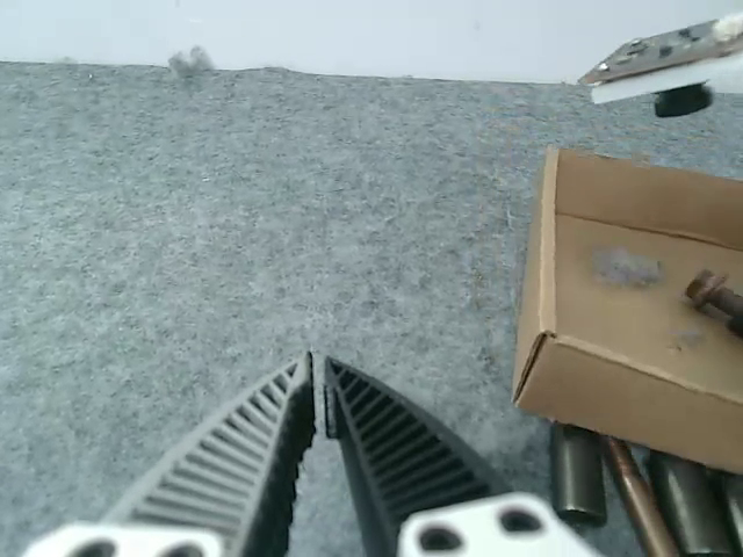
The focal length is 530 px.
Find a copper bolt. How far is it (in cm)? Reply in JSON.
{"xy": [708, 289], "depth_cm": 22.9}
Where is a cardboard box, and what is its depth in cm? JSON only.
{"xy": [605, 203], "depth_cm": 27.5}
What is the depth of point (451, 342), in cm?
23.0
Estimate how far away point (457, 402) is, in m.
0.211
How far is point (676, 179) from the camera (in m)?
0.258
